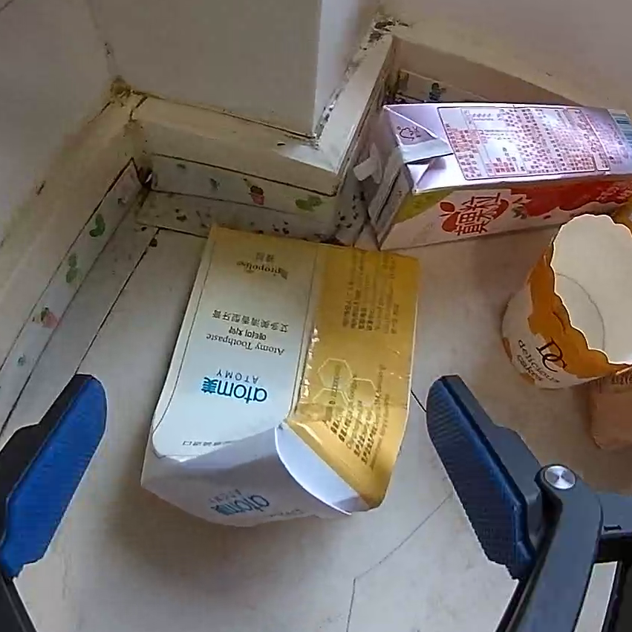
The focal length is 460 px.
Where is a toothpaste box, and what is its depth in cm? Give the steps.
Location: (263, 380)
Edges: (168, 367), (408, 404)
Apparent size = √((408 − 168)² + (404 − 367)²) = 243 px
True size ≈ 9.0 cm
Depth = focal length × true size / apparent size = 460 × 9.0 / 243 = 17.0 cm
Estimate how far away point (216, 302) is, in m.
0.18
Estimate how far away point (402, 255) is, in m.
0.19
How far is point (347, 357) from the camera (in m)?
0.17
